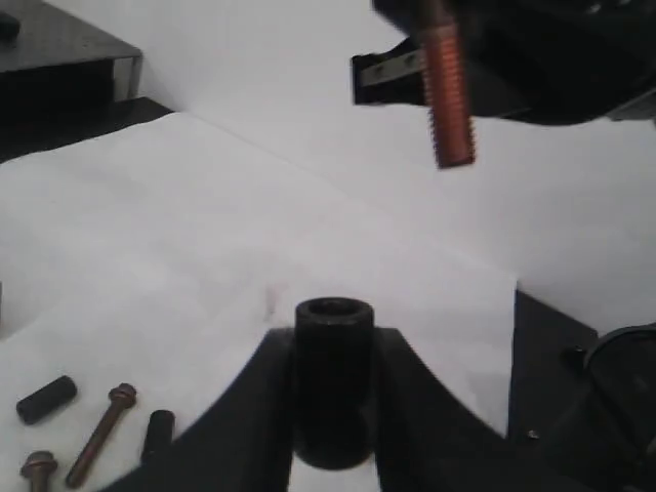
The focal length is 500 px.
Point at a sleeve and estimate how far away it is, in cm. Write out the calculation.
Location: (335, 339)
Edges: (334, 297), (334, 469)
Apparent size = 469 − 297 = 172 px
Actual size ≈ 3.5 cm
Distance = focal length × actual size ÷ apparent size = 500 × 3.5 ÷ 172 = 10.2 cm
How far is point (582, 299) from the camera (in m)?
0.68
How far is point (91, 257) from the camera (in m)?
0.52
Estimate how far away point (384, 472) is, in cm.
9.7
